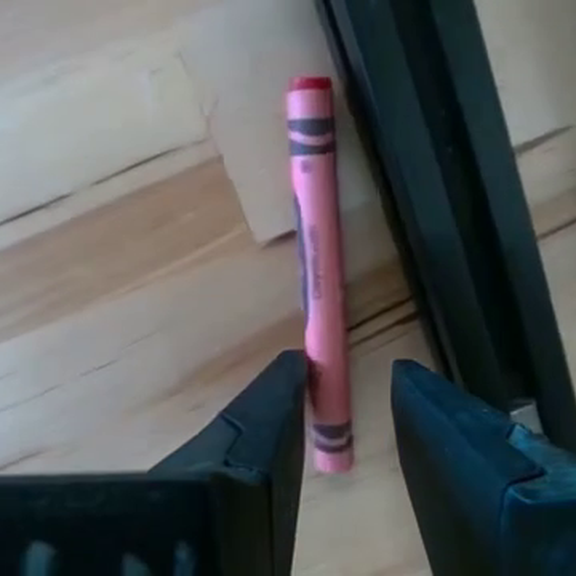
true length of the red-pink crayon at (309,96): 8.0 cm.
